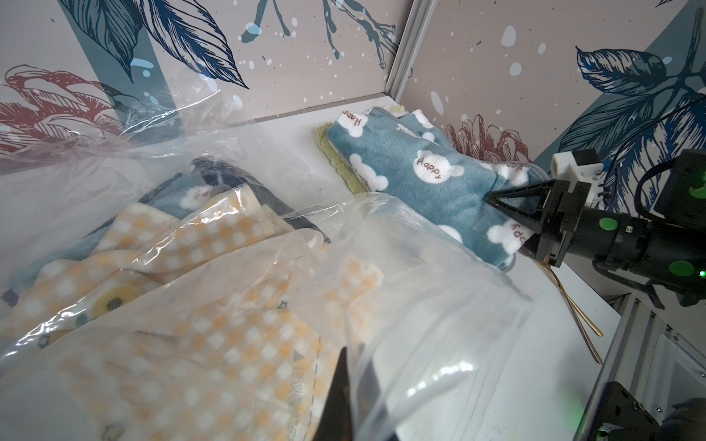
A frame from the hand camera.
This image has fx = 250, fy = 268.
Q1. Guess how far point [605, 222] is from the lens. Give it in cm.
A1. 25.8 cm or so.

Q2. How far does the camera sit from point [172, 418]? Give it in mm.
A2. The camera is 218 mm from point [172, 418].

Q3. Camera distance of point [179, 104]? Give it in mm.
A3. 453 mm, roughly.

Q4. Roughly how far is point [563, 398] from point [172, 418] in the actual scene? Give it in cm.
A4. 49.0 cm or so.

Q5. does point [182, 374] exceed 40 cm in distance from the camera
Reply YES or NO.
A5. NO.

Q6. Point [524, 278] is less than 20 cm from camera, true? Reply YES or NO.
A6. NO.

